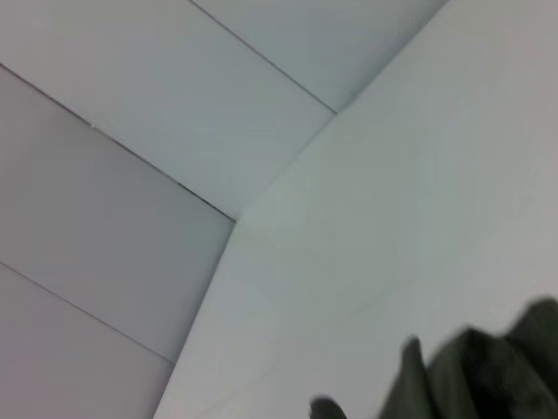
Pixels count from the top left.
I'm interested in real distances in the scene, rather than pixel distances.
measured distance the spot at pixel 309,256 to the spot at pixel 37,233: 55 centimeters
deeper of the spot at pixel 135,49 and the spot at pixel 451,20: the spot at pixel 135,49
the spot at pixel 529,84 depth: 54 centimeters
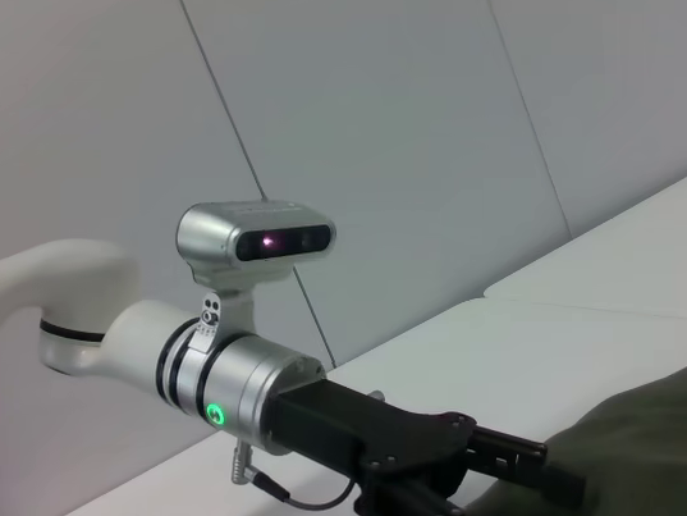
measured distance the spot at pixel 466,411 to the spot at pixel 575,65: 59 centimeters
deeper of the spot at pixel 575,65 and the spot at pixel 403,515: the spot at pixel 575,65
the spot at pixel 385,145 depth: 95 centimeters
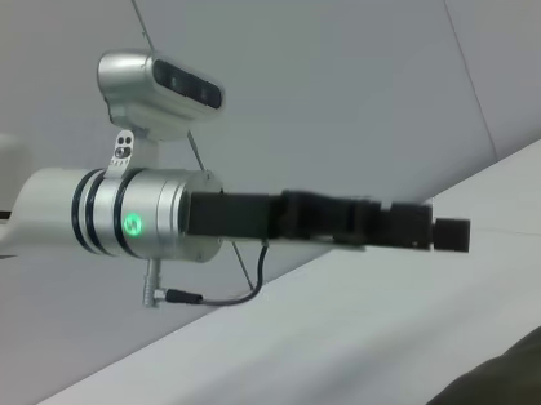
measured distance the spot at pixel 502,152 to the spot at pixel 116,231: 70 centimeters
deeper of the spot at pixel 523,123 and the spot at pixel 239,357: the spot at pixel 523,123
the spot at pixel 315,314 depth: 77 centimeters
